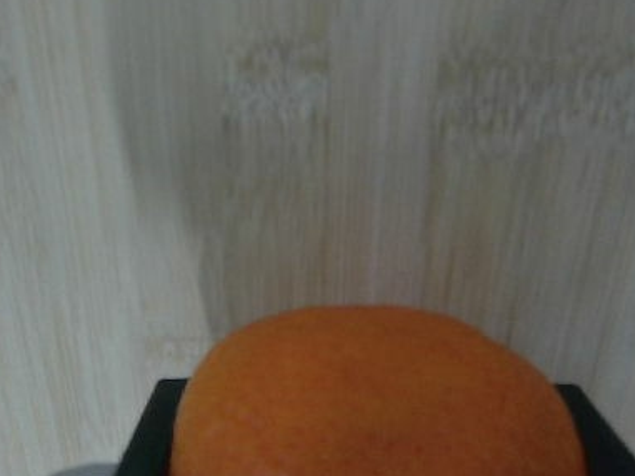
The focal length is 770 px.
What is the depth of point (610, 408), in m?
0.194
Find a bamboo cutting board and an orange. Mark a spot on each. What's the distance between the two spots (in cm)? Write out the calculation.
Bamboo cutting board: pixel (139, 59), depth ~ 15.8 cm
Orange: pixel (347, 433), depth ~ 11.9 cm
Gap in the image plane ~ 7.4 cm
Depth gap = 15.8 - 11.9 = 3.9 cm
Total distance = sqrt(gap in the image plane**2 + depth gap**2) = sqrt(7.4**2 + 3.9**2) = 8.4 cm
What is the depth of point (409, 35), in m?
0.153
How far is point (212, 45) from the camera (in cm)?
15.6
